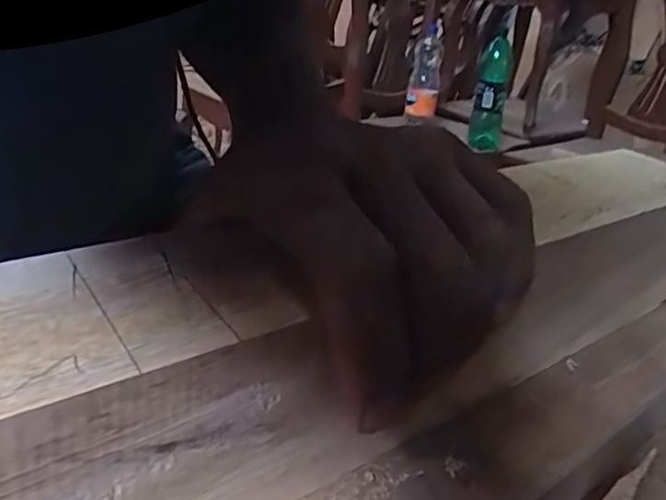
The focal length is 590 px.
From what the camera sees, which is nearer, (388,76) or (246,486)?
(246,486)

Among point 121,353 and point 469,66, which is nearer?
point 121,353

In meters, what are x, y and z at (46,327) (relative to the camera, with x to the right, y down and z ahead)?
(-0.073, 0.020, 0.151)

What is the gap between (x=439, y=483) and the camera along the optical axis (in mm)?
213

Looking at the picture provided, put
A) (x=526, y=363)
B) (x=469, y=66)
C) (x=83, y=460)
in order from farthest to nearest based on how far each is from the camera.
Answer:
(x=469, y=66) > (x=526, y=363) > (x=83, y=460)

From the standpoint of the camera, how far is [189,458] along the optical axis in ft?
0.523

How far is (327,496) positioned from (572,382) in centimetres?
13.6

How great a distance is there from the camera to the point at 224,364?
0.154 meters

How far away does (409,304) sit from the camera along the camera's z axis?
0.556 feet

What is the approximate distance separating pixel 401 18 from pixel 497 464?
74.39 inches

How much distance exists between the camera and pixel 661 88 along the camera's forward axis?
6.070 feet

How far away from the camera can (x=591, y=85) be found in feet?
7.412

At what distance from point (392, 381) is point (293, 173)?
0.082 metres

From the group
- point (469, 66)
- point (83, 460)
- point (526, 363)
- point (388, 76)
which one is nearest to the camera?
point (83, 460)

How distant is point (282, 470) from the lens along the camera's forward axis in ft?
0.613

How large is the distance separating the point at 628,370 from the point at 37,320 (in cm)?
26.1

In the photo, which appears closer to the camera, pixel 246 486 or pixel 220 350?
pixel 220 350

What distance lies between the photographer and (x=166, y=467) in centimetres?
15.6

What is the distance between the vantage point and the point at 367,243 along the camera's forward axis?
0.171 m

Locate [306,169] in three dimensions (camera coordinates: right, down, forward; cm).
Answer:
(-0.9, -2.8, 20.4)

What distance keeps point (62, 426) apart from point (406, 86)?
6.008 feet

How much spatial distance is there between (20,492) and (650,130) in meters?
2.080

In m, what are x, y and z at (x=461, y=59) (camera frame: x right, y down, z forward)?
(0.490, -0.729, 2.255)
